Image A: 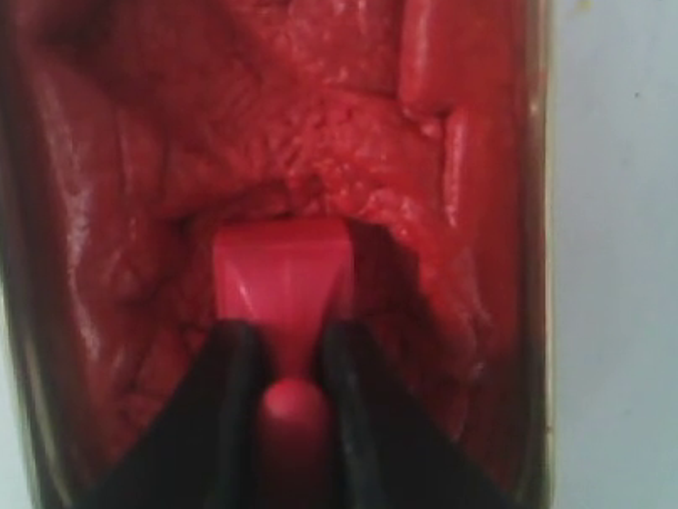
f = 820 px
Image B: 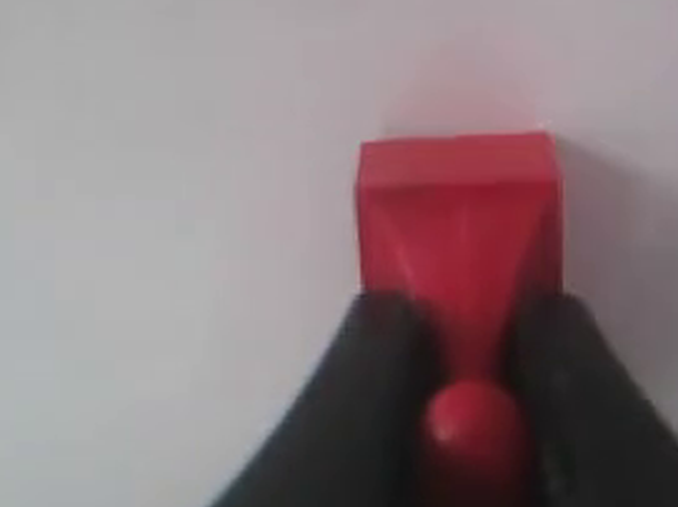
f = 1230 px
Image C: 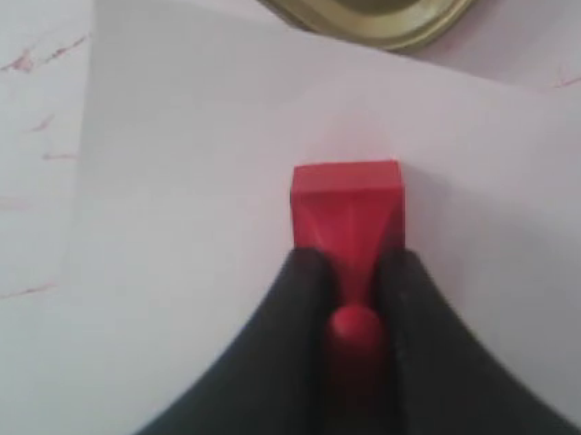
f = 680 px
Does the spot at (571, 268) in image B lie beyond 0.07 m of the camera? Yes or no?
yes
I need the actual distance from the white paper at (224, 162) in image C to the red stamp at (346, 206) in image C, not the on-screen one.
It's about 0.067 m.
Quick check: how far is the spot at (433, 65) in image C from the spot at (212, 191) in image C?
Around 0.065 m, point to point.
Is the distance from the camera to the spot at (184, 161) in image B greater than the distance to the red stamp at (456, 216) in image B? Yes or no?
yes
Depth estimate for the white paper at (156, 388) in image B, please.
I'd say 0.163 m.
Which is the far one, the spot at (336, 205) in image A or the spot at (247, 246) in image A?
The spot at (336, 205) in image A lies farther out.
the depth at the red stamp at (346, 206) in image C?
Estimated at 0.113 m.
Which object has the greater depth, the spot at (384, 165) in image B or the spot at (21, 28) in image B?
the spot at (21, 28) in image B
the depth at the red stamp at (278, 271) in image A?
Estimated at 0.113 m.
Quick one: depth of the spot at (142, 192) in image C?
It's 0.181 m away.
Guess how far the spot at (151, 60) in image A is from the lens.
0.131 m or so.
